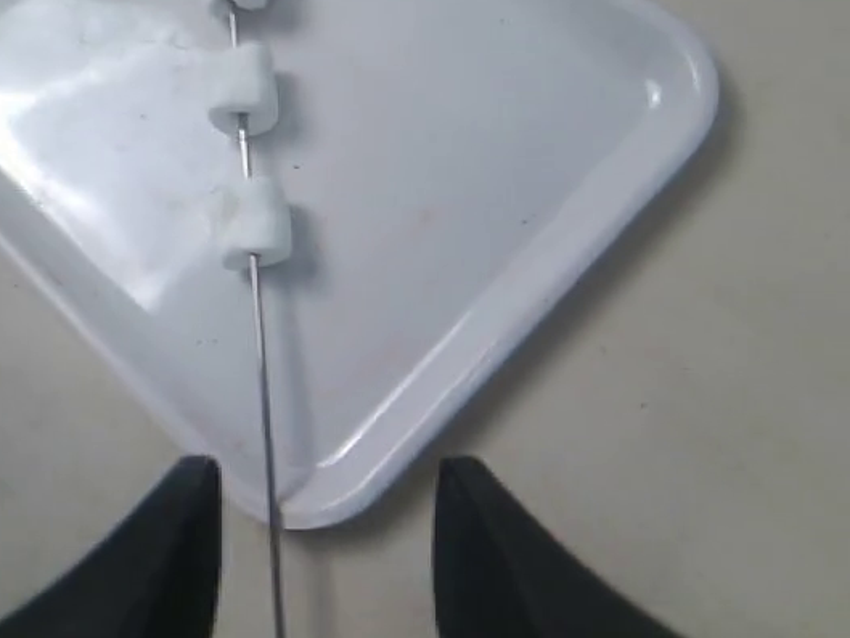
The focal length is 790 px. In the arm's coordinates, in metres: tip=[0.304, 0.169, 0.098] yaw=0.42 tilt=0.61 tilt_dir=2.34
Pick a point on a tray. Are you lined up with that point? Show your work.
Tray: at (490, 106)
Spot straight below the gripper: (415, 495)
Error right in the image ≈ 0.024 m
Error up in the image ≈ 0.121 m
Image right, in the arm's axes = (cos(yaw), sin(yaw)) = (cos(0.42), sin(0.42)) = (0.913, 0.408)
Image up, in the arm's axes = (-sin(yaw), cos(yaw)) = (-0.408, 0.913)
Move = error right × image right + error up × image up = 0.024 × (0.913, 0.408) + 0.121 × (-0.408, 0.913) = (-0.027, 0.120) m
Target = tip + move = (0.304, 0.169) + (-0.027, 0.120) = (0.277, 0.289) m
Length of the move = √((-0.027)² + 0.120²) = 0.123 m
Lined up (within 0.02 m)? 0.123 ≥ 0.02, so no
